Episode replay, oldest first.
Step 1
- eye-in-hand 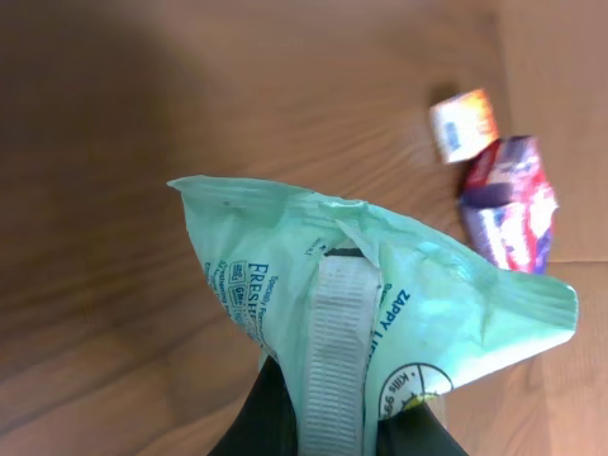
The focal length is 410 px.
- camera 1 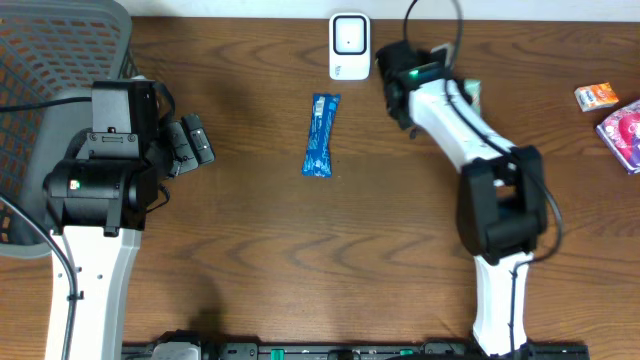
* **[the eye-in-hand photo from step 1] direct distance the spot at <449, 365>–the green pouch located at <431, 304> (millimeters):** 10
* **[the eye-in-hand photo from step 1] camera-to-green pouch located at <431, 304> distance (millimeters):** 69
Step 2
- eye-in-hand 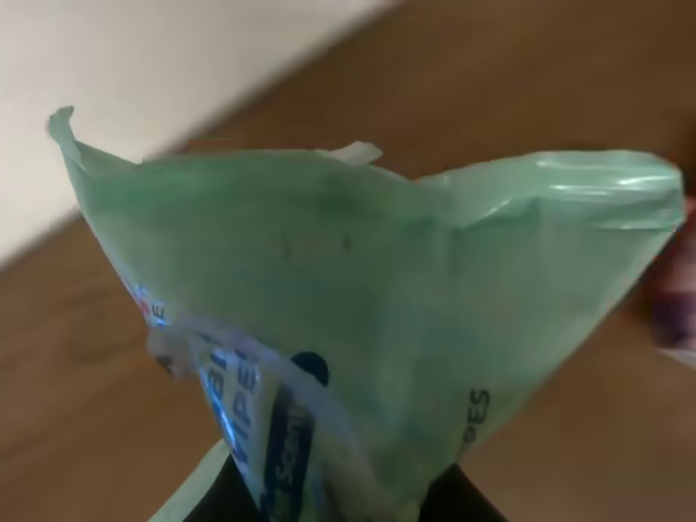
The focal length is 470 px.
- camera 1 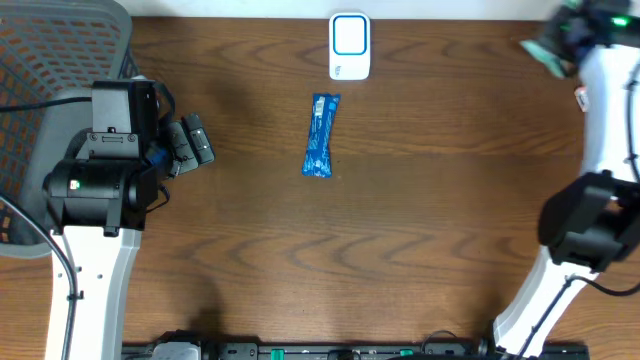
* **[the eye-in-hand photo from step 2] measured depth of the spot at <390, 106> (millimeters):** 340
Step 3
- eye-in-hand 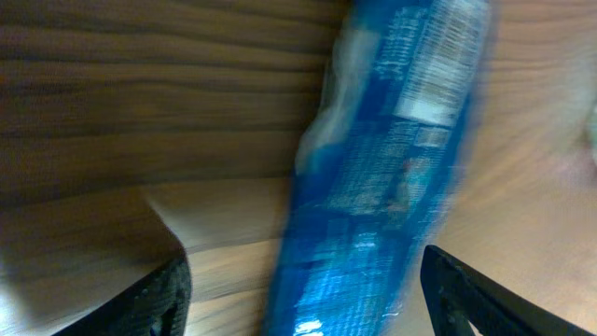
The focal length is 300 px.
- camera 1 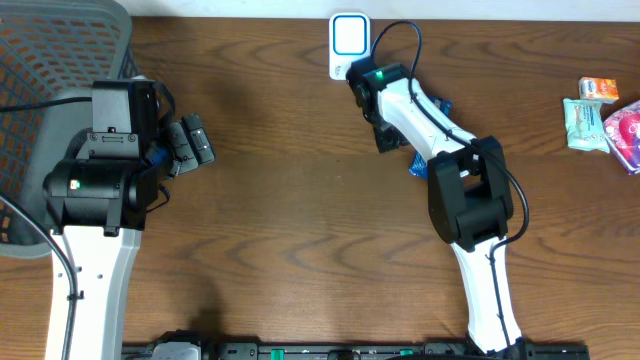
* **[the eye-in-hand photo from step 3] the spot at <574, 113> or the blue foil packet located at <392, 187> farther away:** spot at <574, 113>
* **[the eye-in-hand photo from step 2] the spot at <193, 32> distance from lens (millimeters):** 294
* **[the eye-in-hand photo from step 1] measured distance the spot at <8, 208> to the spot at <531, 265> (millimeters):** 402
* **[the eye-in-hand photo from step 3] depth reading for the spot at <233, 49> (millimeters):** 85
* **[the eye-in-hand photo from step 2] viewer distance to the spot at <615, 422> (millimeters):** 285
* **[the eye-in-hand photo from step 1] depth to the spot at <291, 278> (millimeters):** 76
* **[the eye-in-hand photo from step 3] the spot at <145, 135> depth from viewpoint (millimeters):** 80
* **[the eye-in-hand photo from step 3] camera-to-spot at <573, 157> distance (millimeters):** 270
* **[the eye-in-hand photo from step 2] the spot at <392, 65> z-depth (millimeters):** 347
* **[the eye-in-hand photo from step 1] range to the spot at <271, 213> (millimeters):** 84
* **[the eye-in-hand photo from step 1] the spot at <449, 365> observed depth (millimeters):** 65
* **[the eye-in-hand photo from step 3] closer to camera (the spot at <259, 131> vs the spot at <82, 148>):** spot at <82, 148>
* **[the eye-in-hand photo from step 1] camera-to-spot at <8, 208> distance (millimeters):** 140
